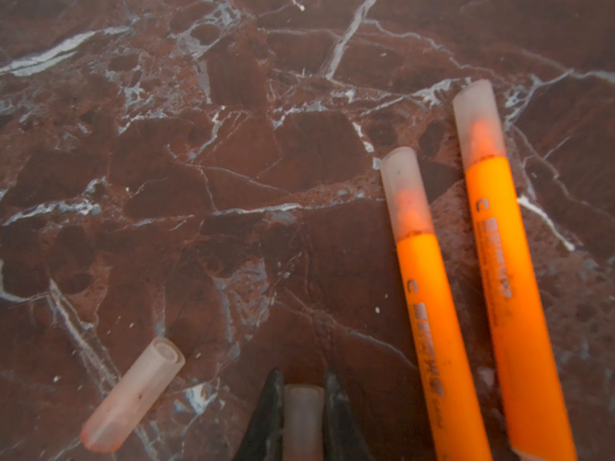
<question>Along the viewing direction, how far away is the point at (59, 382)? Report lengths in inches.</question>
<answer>4.2 inches</answer>
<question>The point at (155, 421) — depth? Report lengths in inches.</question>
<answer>3.9 inches</answer>
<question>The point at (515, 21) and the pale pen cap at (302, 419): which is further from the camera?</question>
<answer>the point at (515, 21)</answer>
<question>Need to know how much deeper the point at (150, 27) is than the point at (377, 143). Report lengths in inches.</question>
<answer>1.6 inches</answer>
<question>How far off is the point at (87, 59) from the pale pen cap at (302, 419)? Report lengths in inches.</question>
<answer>9.0 inches</answer>
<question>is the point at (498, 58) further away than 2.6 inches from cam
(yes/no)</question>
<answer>yes</answer>
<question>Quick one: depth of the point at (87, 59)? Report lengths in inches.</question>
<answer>6.5 inches</answer>
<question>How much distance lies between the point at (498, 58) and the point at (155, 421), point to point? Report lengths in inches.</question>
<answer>8.7 inches</answer>
